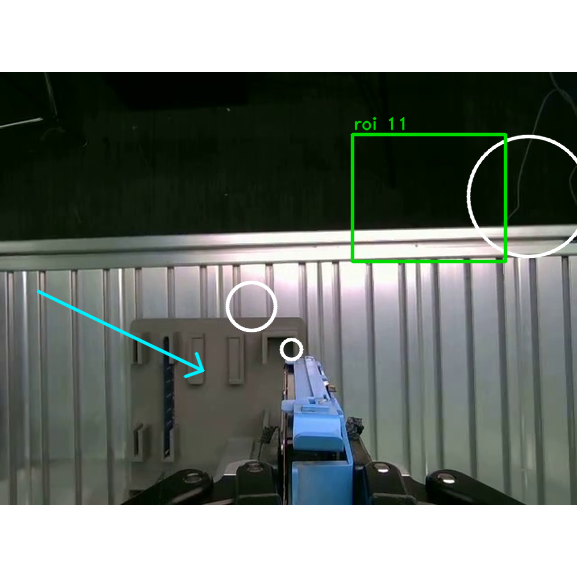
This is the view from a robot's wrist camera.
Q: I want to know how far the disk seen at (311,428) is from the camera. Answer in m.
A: around 0.13 metres
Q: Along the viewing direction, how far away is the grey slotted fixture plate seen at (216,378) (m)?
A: around 0.42 metres
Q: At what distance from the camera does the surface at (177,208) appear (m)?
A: around 1.24 metres
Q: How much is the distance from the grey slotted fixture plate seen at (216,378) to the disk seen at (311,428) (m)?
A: around 0.30 metres
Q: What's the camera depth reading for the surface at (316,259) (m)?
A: around 0.43 metres
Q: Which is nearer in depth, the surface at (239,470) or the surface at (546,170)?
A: the surface at (239,470)
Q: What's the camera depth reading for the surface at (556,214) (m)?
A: around 1.24 metres
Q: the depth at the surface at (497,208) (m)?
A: around 1.24 metres
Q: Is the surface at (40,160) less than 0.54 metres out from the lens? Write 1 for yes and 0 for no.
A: 0
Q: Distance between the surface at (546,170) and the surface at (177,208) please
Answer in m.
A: around 1.31 metres
